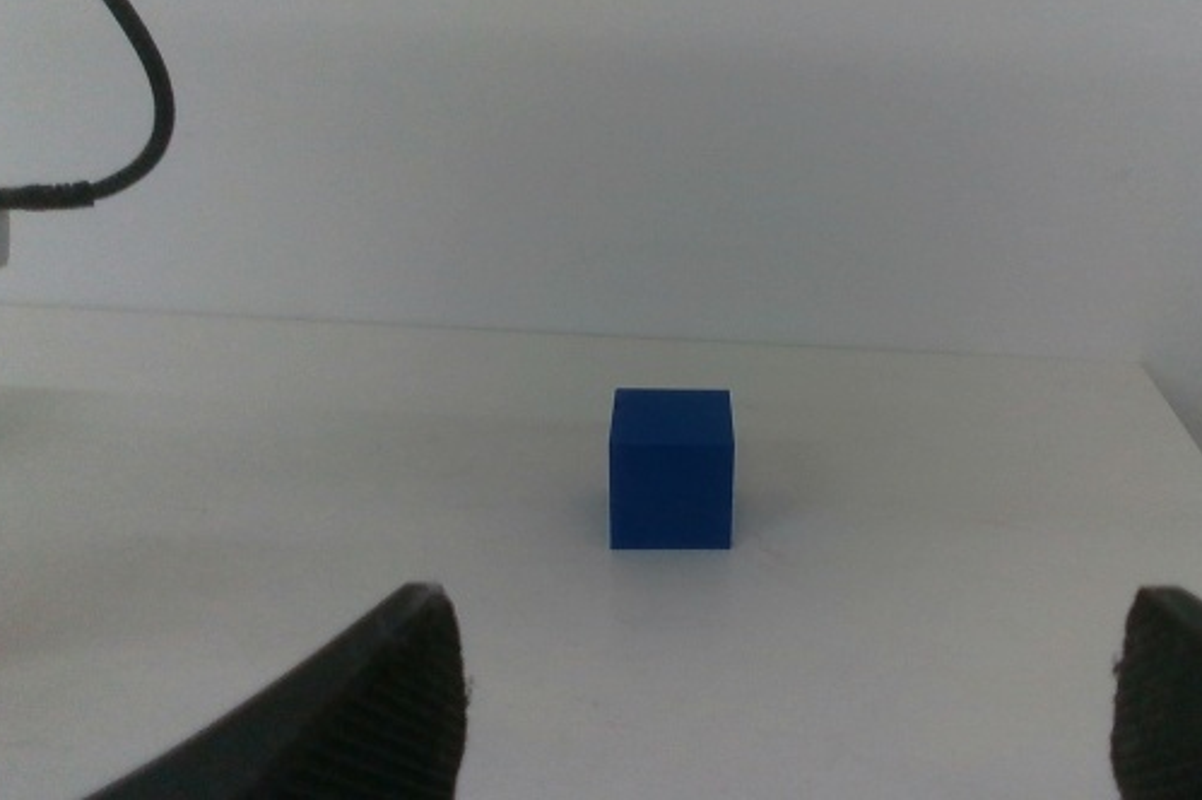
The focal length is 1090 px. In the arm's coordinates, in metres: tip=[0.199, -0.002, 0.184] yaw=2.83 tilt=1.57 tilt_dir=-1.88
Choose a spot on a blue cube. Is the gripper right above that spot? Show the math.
Blue cube: pixel (673, 425)
Going straight down, the gripper lands: below the image
Gap right in the image: about -0.032 m
Gap up in the image: about 0.308 m
Image right, in the arm's axes = (cos(yaw), sin(yaw)) = (cos(2.83), sin(2.83)) = (-0.952, 0.307)
Image up, in the arm's axes = (-sin(yaw), cos(yaw)) = (-0.307, -0.952)
Move = gap right * image right + gap up * image up = -0.032 * (-0.952, 0.307) + 0.308 * (-0.307, -0.952) = (-0.064, -0.303) m
New position = tip + move = (0.199, -0.002) + (-0.064, -0.303) = (0.135, -0.305) m
Distance to move = sqrt((-0.064)^2 + (-0.303)^2) = 0.310 m
Lined up (within 0.02 m)? 0.310 >= 0.02, so no
